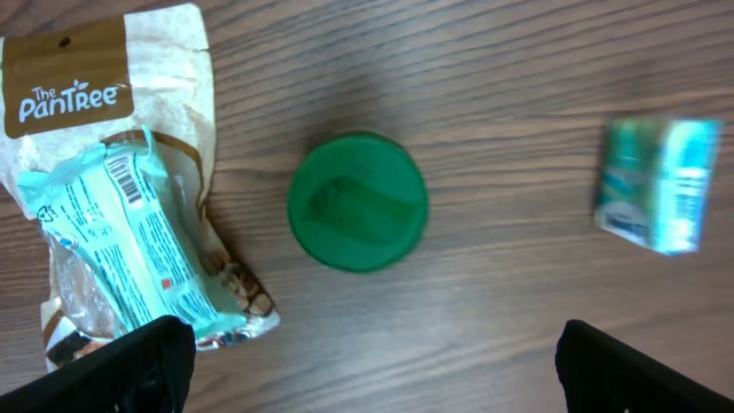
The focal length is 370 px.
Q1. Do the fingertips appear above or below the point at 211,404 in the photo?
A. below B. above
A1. B. above

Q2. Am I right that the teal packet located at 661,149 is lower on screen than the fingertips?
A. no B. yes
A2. A. no

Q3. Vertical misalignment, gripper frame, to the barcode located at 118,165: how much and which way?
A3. 0.7 centimetres up.

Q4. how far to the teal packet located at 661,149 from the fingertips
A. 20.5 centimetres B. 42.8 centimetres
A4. A. 20.5 centimetres

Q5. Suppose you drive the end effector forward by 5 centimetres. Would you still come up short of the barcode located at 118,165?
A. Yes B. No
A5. A. Yes

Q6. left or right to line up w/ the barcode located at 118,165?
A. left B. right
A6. A. left

